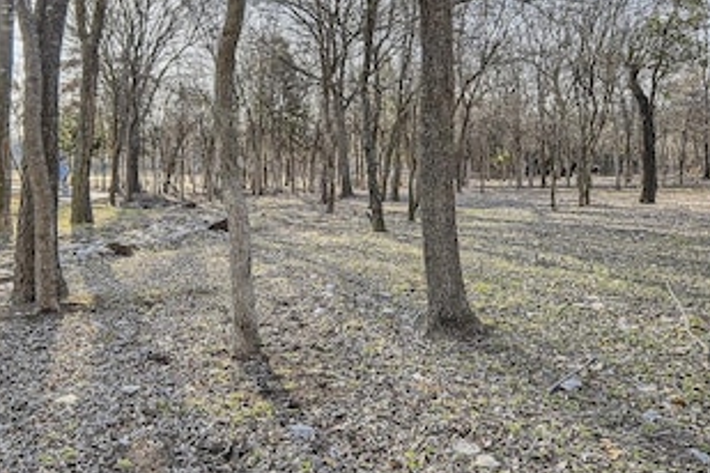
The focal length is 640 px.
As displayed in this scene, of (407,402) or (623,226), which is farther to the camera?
(623,226)

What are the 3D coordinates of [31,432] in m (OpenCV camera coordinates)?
(-1.59, 0.95, 3.12)

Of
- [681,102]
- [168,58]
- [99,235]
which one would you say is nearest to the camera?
[99,235]

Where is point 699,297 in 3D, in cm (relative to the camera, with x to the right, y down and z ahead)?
(300, 48, 632)

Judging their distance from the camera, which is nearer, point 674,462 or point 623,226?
point 674,462

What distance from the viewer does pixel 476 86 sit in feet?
68.7

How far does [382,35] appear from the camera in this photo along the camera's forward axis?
53.0 feet

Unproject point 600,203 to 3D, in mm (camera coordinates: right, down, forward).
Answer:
(7285, -1169, 20702)

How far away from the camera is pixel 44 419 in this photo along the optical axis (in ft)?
10.7

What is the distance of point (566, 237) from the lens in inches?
439

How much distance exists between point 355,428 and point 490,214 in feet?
44.4

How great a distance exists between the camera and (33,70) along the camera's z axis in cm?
492

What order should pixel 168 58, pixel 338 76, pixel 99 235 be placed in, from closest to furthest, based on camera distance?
pixel 99 235, pixel 338 76, pixel 168 58

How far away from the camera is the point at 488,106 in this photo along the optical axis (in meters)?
33.8

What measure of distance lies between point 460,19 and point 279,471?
15250 millimetres

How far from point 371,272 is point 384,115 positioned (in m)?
25.3

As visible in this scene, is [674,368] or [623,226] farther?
[623,226]

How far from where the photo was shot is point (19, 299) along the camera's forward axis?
18.0 ft

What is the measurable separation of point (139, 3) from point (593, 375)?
66.4ft

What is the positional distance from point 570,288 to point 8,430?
5161mm

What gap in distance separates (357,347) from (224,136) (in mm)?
1678

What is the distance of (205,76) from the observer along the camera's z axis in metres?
25.2

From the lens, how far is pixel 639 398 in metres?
3.80
